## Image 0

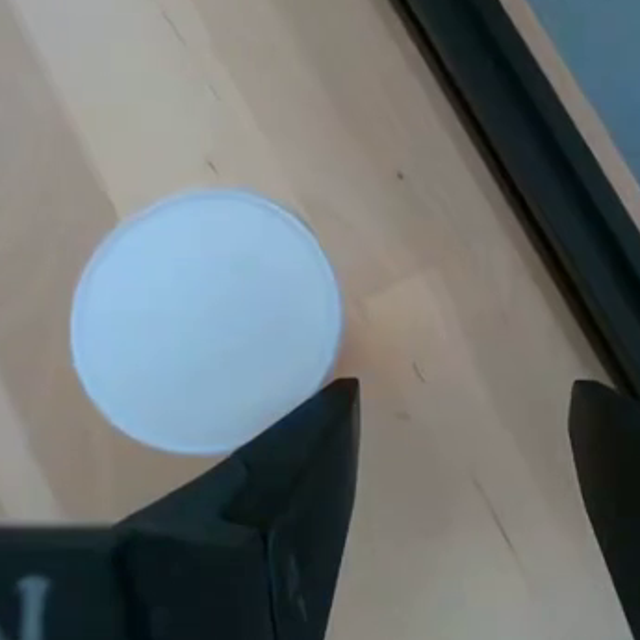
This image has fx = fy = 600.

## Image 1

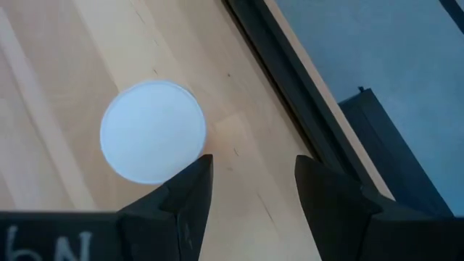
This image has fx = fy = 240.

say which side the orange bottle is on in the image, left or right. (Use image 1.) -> Left
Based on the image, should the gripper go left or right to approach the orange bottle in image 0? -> Left
